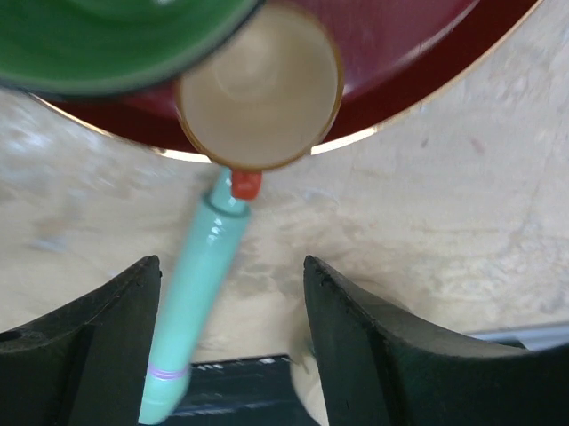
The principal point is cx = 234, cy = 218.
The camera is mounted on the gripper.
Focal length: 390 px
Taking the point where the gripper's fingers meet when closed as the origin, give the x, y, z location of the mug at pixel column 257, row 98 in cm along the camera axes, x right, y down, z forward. (1.1, -7.2, -0.1)
